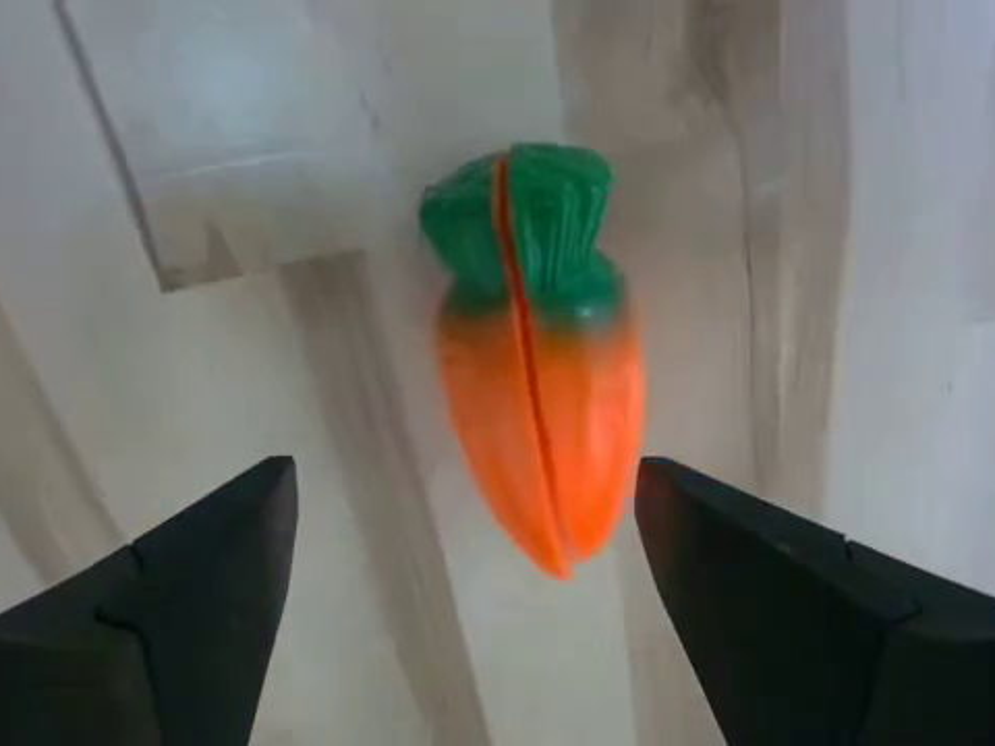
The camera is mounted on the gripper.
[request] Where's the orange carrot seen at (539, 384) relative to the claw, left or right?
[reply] From what I can see, right.
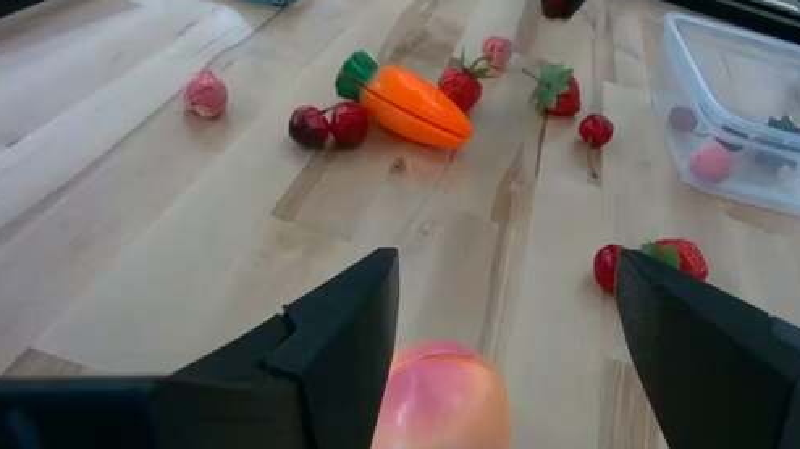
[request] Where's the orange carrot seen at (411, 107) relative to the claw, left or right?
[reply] From what I can see, left.
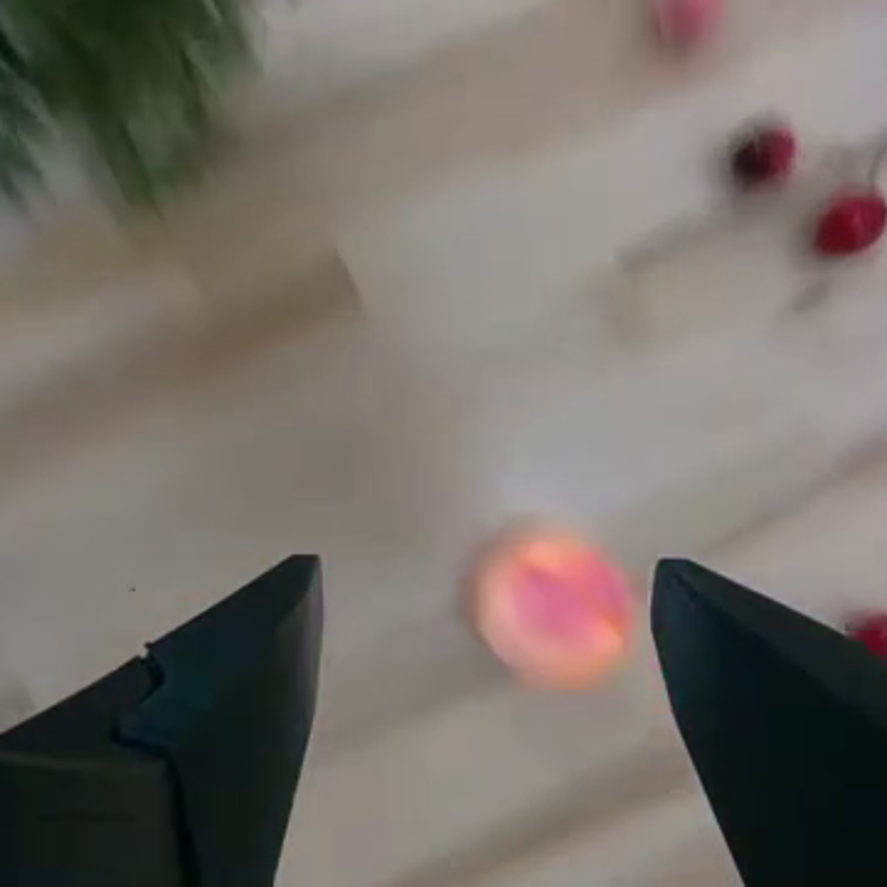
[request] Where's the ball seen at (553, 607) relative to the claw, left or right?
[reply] From what I can see, right.
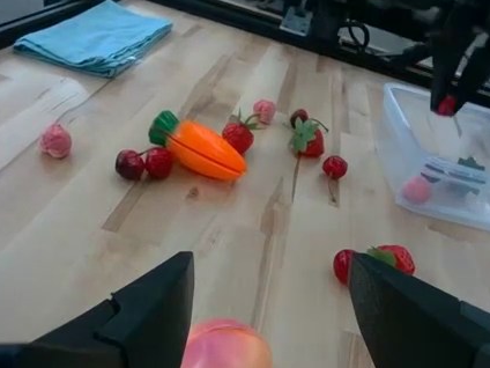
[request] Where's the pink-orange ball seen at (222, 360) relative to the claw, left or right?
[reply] From what I can see, left.
